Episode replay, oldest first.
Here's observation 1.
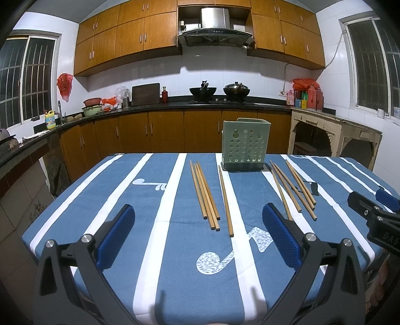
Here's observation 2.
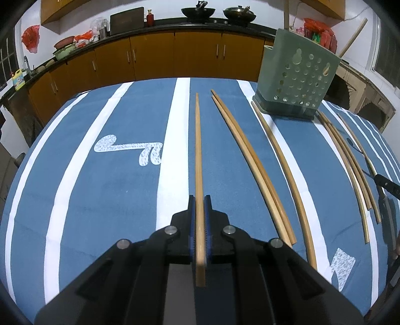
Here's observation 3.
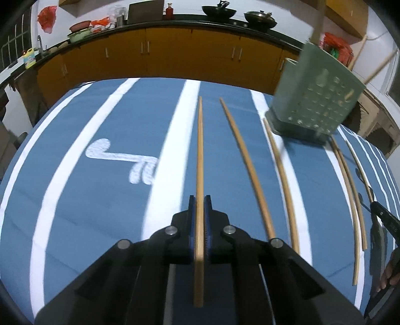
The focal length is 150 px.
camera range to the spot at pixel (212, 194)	13.8 centimeters
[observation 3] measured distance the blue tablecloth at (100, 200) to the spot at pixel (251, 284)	13.7 centimeters
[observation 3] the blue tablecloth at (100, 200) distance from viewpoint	11.9 centimeters
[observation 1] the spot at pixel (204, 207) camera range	29.0 centimeters
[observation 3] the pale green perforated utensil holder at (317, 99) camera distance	14.8 centimeters
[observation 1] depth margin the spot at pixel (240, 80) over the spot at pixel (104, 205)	152.8 centimeters
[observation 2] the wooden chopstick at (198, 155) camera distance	16.1 centimeters
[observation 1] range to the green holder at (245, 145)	40.9 centimeters
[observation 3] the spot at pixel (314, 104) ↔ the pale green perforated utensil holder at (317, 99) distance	0.9 centimeters
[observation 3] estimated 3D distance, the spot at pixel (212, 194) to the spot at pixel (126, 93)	23.2 centimeters
